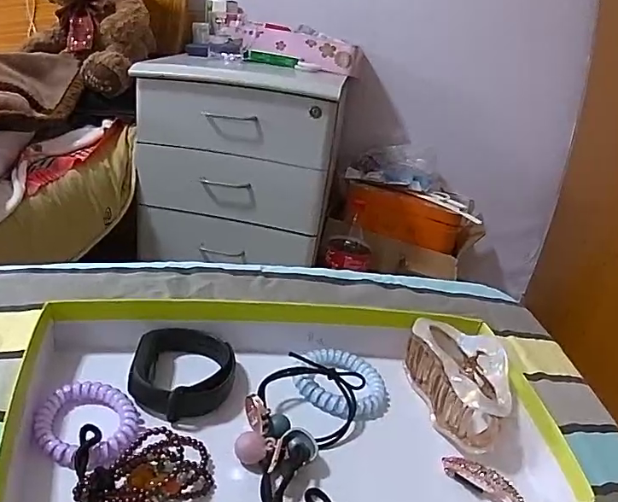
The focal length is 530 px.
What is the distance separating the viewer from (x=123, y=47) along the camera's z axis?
3.507 ft

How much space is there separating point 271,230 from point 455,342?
788 millimetres

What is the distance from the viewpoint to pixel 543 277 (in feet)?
4.490

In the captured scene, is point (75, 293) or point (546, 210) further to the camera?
point (546, 210)

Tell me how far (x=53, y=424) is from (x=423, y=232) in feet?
3.709

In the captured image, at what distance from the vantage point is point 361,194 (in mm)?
1262

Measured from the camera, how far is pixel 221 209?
3.517 feet

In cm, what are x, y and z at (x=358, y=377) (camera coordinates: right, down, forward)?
(3.0, 7.2, 30.3)

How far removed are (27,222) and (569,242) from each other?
3.924 feet

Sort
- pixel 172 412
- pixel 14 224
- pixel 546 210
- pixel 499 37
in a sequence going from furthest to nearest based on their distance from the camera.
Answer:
1. pixel 546 210
2. pixel 499 37
3. pixel 14 224
4. pixel 172 412

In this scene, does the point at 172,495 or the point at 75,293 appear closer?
the point at 172,495

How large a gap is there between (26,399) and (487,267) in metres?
1.466

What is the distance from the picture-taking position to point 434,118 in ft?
4.559

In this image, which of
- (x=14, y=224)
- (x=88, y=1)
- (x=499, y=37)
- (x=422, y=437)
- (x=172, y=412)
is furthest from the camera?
(x=499, y=37)

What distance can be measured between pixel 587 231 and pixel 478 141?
1.311 feet

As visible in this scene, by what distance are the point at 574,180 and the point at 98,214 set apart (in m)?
1.152

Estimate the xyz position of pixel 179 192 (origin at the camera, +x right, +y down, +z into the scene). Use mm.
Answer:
(-259, -125, 1066)

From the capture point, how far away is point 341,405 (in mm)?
272

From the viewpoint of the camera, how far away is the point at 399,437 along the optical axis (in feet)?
0.885

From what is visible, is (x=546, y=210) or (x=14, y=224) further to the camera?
(x=546, y=210)

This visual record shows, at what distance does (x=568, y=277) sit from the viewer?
118.7 cm

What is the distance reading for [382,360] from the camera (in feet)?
1.082

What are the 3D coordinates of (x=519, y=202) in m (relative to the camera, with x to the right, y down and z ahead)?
(0.608, -0.170, 1.432)
